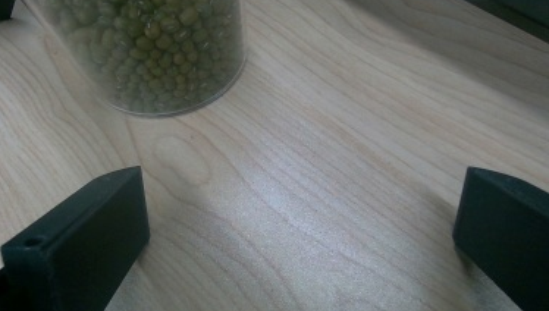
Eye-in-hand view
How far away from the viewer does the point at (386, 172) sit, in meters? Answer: Approximately 0.102 m.
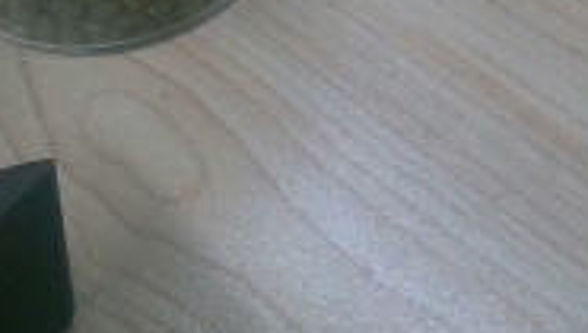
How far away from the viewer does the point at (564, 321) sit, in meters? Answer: Approximately 0.091 m.
